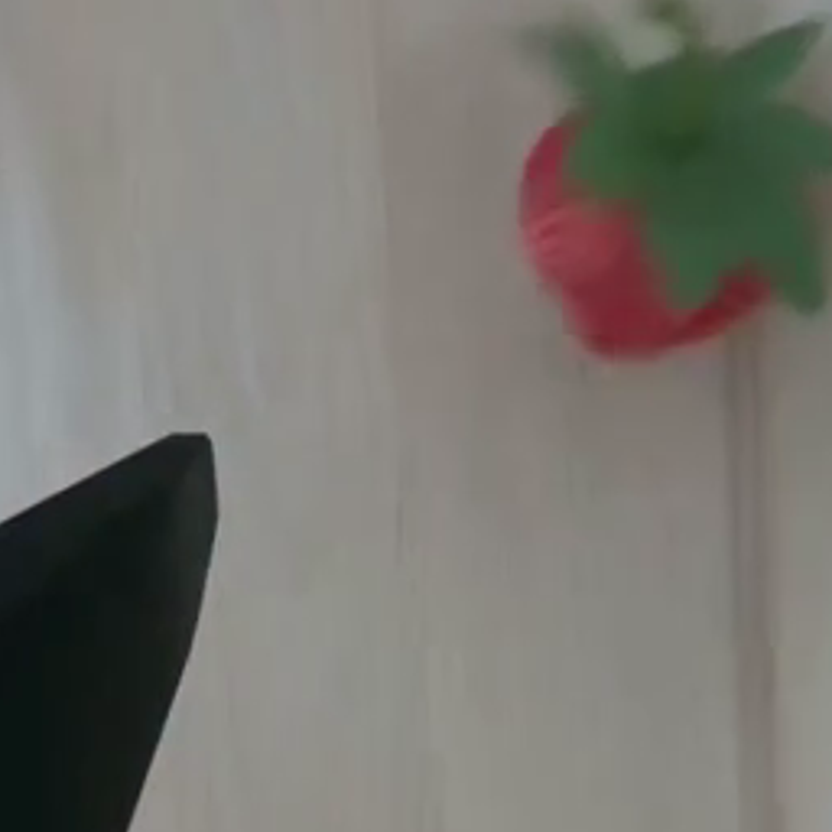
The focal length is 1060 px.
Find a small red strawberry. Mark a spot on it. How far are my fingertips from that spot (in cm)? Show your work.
Where the fingertips would meet: at (564, 489), depth ≈ 11.0 cm
Small red strawberry: at (671, 235), depth ≈ 12.2 cm
Ahead = object depth - fingertip depth = 12.2 - 11.0 = 1.2 cm
Right of the fingertips ≈ 1.3 cm
Down from the fingertips ≈ -2.7 cm
Total distance = √(ahead² + right² + down²) = √(1.2² + 1.3² + (-2.7)²) = 3.2 cm
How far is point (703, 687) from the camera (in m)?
0.143
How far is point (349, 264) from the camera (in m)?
0.156
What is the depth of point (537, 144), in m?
0.129
